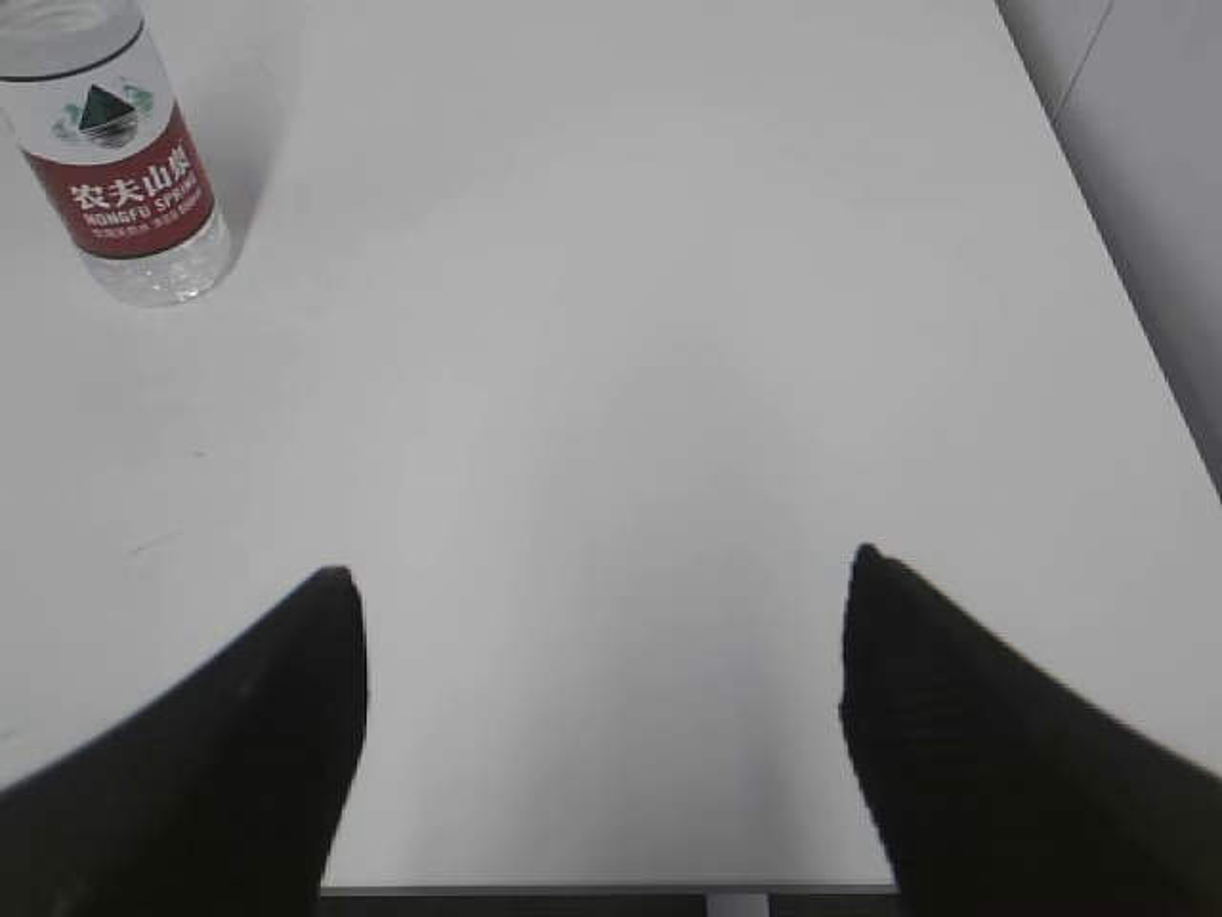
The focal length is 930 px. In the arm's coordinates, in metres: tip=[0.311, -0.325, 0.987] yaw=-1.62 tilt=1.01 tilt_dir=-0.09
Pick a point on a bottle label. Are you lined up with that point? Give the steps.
Bottle label: at (104, 134)
Where the gripper would land if lowered vertically: (556, 875)
Gap right in the image ≈ -0.178 m
Gap up in the image ≈ 0.250 m
Image right, in the arm's axes = (cos(yaw), sin(yaw)) = (cos(-1.62), sin(-1.62)) = (-0.049, -0.999)
Image up, in the arm's axes = (-sin(yaw), cos(yaw)) = (0.999, -0.049)
Move = gap right × image right + gap up × image up = -0.178 × (-0.049, -0.999) + 0.250 × (0.999, -0.049) = (0.258, 0.166) m
New position = tip + move = (0.311, -0.325) + (0.258, 0.166) = (0.569, -0.159) m
Length of the move = √(0.258² + 0.166²) = 0.307 m
Lined up (within 0.02 m)? 0.307 ≥ 0.02, so no
